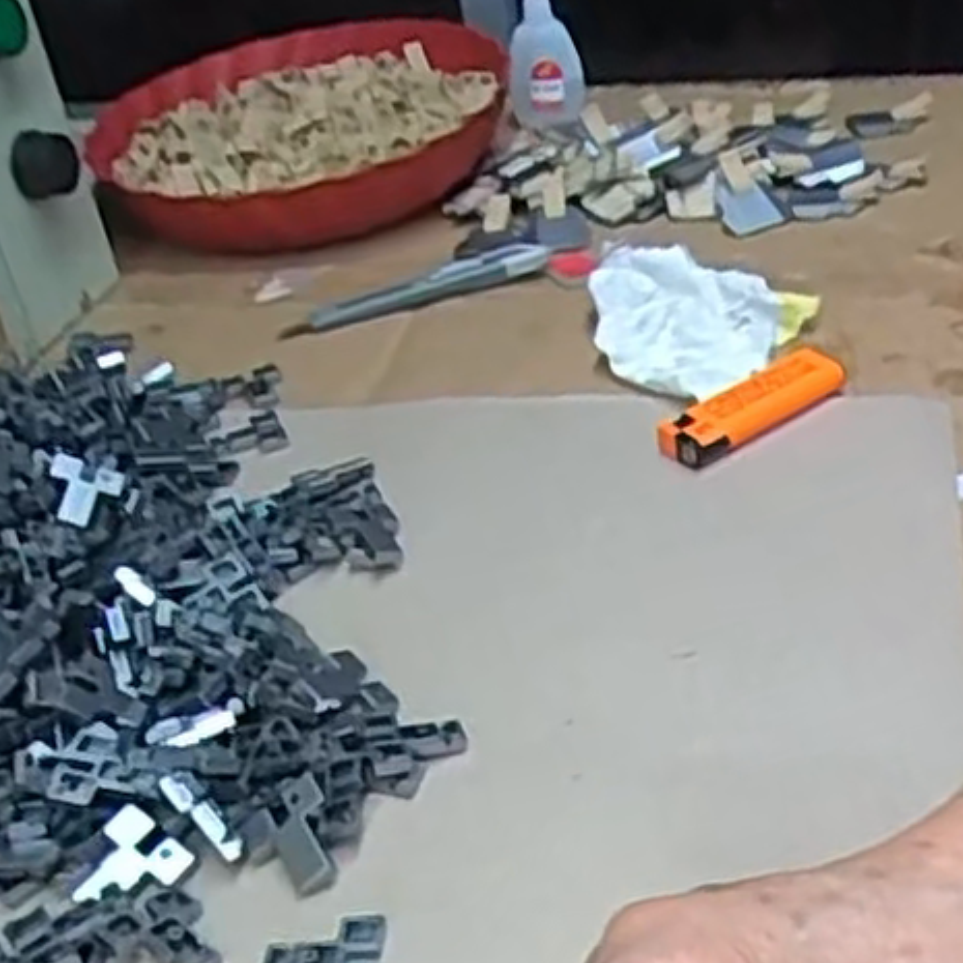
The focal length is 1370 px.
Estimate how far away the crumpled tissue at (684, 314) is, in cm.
59.6
